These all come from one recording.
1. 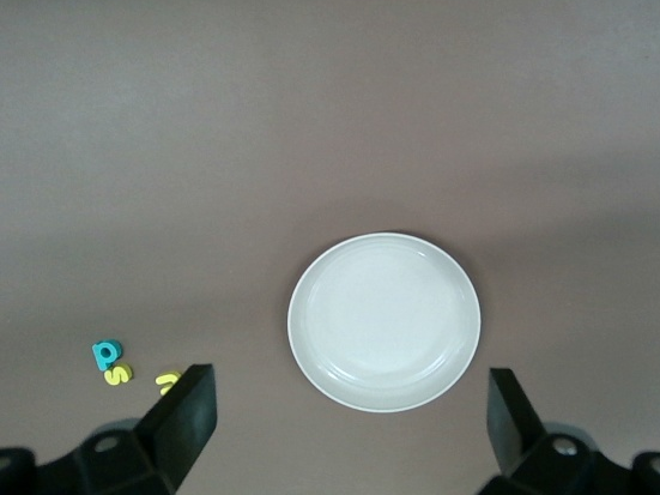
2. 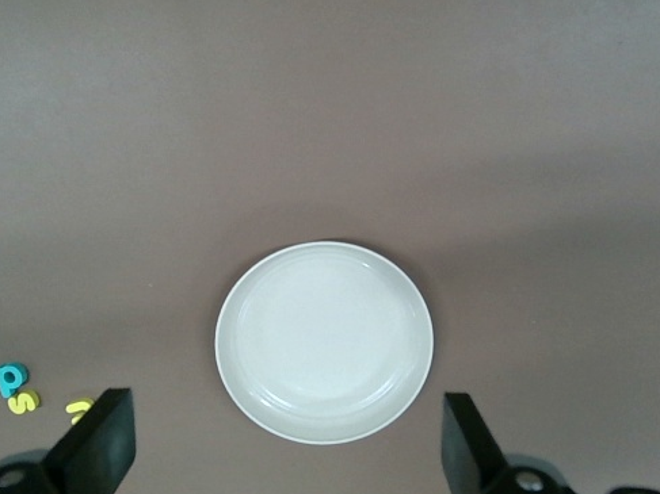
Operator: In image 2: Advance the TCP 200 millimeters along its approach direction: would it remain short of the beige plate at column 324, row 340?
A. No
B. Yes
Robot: B
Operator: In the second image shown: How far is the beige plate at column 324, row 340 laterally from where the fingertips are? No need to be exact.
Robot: 11 millimeters to the right
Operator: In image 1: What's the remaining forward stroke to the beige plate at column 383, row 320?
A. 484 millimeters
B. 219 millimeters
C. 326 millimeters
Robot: C
